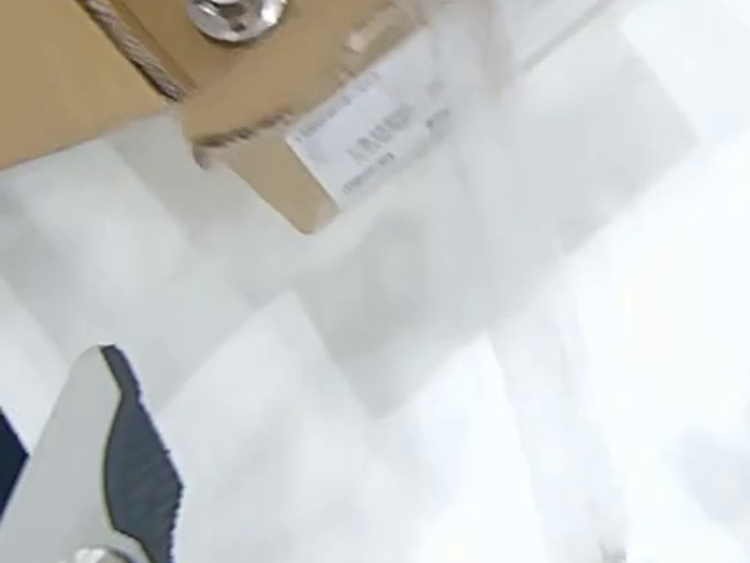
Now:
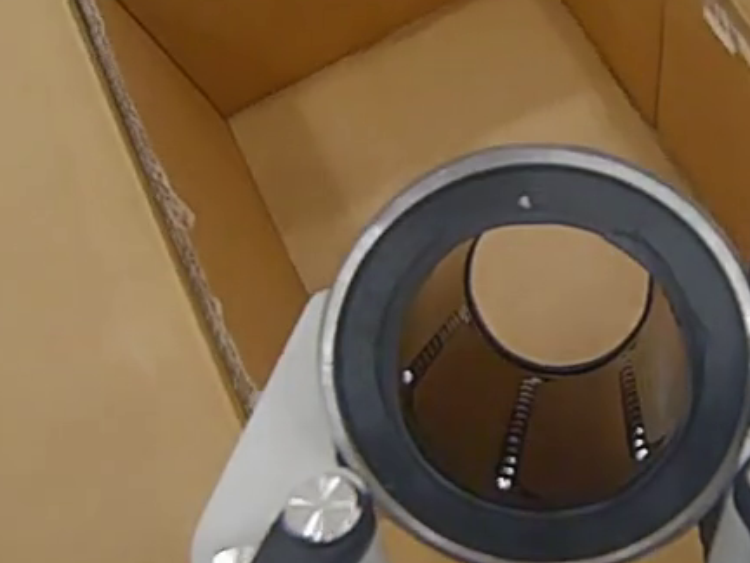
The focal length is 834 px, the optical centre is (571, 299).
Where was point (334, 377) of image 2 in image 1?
moved
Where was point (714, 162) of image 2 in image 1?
out of view
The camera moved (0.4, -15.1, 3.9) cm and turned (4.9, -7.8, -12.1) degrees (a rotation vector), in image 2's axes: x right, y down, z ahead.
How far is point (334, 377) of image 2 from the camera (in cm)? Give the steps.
In image 1: it moved, so can't triangulate
Depth by eye ≈ 9.7 cm
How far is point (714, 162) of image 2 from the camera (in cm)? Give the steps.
In image 1: out of view, so can't triangulate
Depth by eye ≈ 39.8 cm
